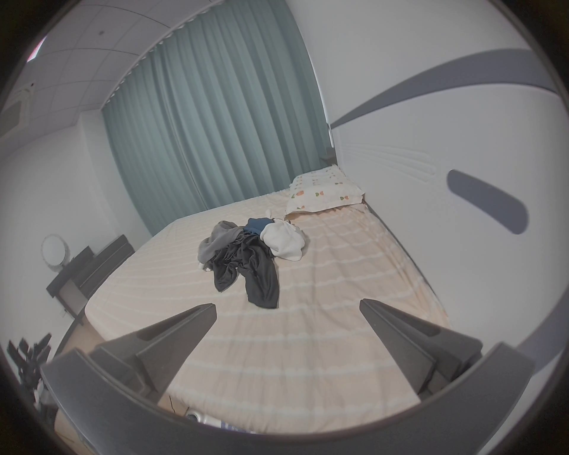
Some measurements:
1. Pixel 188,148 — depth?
157.1 centimeters.
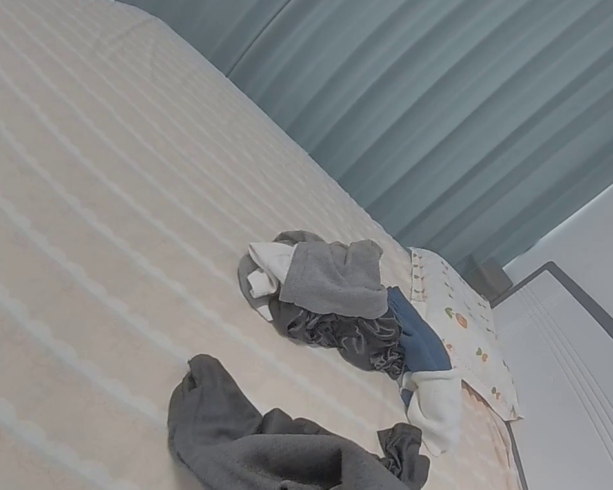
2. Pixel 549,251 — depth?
132.0 centimeters.
